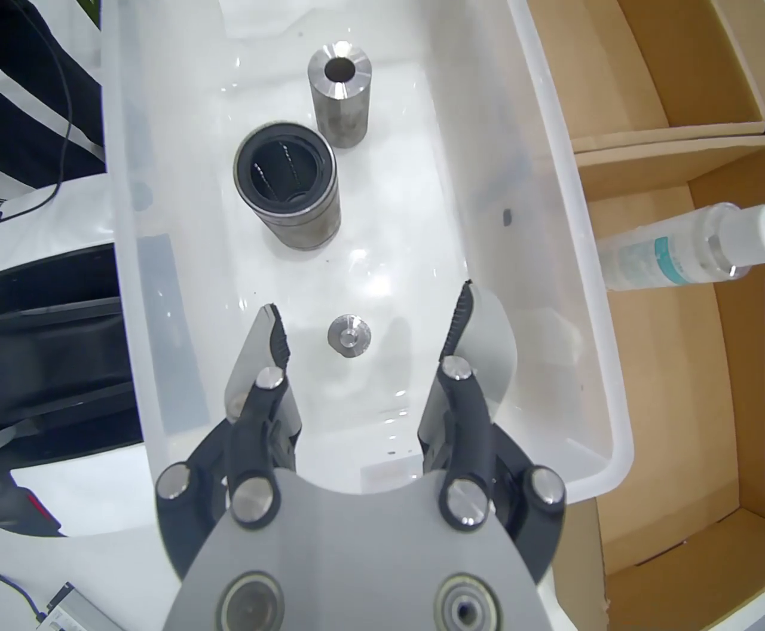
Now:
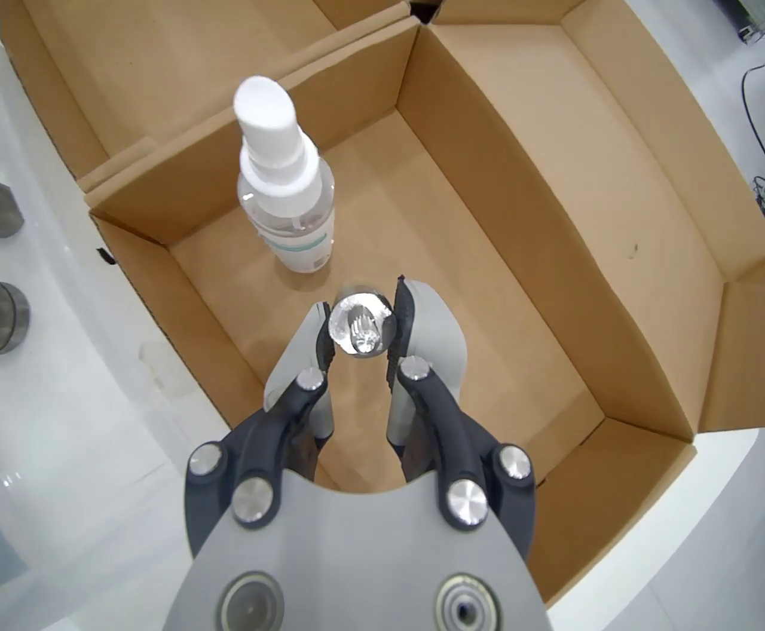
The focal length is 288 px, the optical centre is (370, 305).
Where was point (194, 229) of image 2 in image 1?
hidden
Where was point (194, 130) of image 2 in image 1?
[615, 152]
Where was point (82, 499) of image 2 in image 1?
[319, 414]
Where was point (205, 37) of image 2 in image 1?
[555, 58]
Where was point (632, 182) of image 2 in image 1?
out of view
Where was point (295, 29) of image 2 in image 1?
[623, 83]
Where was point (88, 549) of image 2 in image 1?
[301, 464]
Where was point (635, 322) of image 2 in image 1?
out of view
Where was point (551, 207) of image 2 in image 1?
out of view
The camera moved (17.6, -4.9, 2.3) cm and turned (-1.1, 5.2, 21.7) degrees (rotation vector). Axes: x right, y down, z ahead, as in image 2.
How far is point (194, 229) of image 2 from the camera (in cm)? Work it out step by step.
Same point in image 1: hidden, so can't triangulate
Estimated depth ≈ 19.8 cm
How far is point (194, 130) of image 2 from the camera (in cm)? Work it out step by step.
Same point in image 1: (615, 152)
Lens distortion: too large to triangulate
Estimated depth ≈ 14.2 cm
